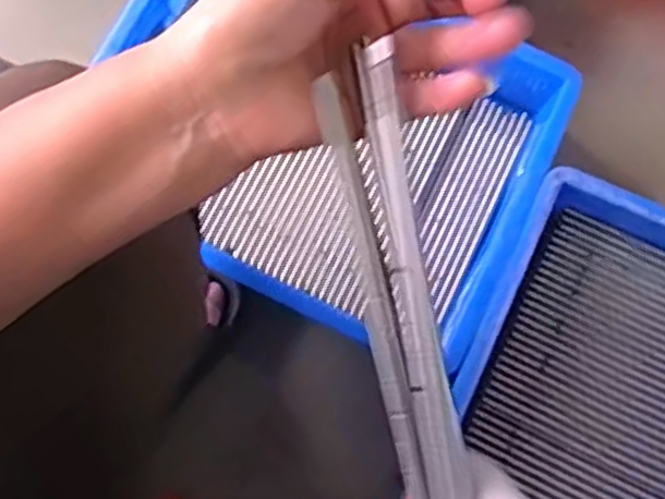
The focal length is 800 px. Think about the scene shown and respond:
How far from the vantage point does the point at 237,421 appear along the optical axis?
73.0cm

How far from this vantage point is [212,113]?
11.80 inches

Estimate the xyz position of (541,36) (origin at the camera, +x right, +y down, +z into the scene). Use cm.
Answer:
(22.4, -22.9, 84.2)

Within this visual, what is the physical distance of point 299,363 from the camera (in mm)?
740

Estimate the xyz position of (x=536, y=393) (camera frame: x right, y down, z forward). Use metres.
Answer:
(0.182, 0.126, 0.736)

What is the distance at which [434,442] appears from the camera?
32.8cm

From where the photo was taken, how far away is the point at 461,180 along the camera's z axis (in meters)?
0.762

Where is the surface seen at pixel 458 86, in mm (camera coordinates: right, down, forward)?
(48, -62, 300)

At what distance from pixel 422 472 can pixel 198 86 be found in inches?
6.91

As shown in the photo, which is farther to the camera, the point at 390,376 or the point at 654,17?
the point at 654,17

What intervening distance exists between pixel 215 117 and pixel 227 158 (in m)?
0.018

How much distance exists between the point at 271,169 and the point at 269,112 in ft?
1.488

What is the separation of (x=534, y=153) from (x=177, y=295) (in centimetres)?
38.9

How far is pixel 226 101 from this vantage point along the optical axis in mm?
297

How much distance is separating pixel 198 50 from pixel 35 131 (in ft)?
0.236

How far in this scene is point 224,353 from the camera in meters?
0.769

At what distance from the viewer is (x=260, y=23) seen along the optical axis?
0.286 metres

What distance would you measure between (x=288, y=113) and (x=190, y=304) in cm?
18.0

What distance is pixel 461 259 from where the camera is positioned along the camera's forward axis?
0.735m
